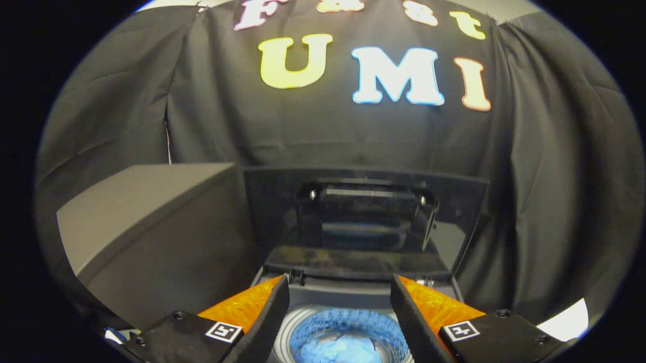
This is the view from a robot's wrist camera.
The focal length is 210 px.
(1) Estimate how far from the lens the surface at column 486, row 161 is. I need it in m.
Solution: The surface at column 486, row 161 sits about 0.717 meters away.
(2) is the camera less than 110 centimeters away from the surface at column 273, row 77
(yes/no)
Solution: Yes
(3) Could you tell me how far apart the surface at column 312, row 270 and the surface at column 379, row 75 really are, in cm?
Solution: roughly 78.0 centimeters
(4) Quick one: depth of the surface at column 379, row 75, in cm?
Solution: 69.5 centimeters or so.
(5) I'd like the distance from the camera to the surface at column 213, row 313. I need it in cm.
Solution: Maybe 8.0 centimeters.
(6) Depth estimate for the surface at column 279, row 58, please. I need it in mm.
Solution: About 761 millimeters.
